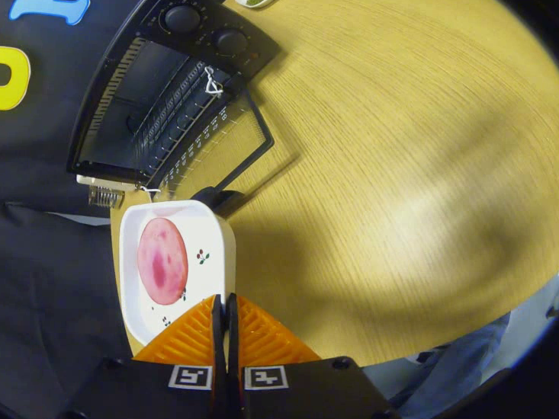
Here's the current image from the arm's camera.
1. The wooden table at (408, 147): more than 40 centimeters from the lens or not? (yes/no)
No
2. Roughly how far is the point at (409, 208) from the wooden table at (408, 147) in the actual scene?
About 5.4 centimeters
3. the point at (409, 208) further than 8.8 centimeters from cam
(yes/no)
Yes
4. Estimate the real-world distance between the point at (425, 109) and the point at (260, 299).
About 26.5 centimeters
5. Can you tell how far the point at (261, 158) is from the camera?
About 27.2 centimeters
6. How far is the point at (444, 226) to the point at (261, 158)?
About 20.1 centimeters
